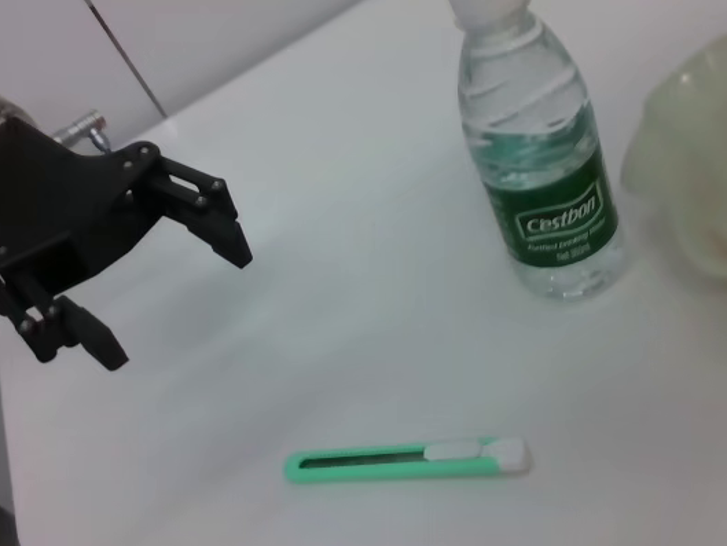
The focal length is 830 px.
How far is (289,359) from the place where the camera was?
1.629ft

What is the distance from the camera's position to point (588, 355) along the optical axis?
412mm

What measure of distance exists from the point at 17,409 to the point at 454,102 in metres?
0.377

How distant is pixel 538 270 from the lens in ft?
1.407

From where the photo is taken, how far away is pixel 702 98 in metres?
0.452

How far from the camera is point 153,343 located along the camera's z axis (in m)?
0.560

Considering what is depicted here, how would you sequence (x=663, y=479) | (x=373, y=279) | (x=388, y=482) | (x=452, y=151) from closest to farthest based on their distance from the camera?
1. (x=663, y=479)
2. (x=388, y=482)
3. (x=373, y=279)
4. (x=452, y=151)

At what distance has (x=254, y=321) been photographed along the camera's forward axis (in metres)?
0.535

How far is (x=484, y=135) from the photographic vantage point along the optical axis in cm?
38.3

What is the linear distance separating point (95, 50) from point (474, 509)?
574mm

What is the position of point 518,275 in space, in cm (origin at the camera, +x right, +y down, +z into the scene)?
(8.6, 0.2, 45.6)

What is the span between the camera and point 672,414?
0.370 metres

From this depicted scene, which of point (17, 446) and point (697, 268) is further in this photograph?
point (17, 446)

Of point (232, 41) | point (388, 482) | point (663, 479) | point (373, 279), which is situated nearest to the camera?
point (663, 479)

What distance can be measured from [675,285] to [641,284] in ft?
0.056

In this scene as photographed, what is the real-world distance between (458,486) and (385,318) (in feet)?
0.425

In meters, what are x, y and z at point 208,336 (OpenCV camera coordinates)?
(-0.101, 0.041, 0.542)

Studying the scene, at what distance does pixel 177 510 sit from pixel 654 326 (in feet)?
0.870

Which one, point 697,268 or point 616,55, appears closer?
point 697,268

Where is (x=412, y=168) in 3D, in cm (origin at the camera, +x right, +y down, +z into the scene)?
(3.5, -7.4, 58.8)

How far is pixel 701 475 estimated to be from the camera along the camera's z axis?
34.6 cm

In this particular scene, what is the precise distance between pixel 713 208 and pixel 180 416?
32.1 cm
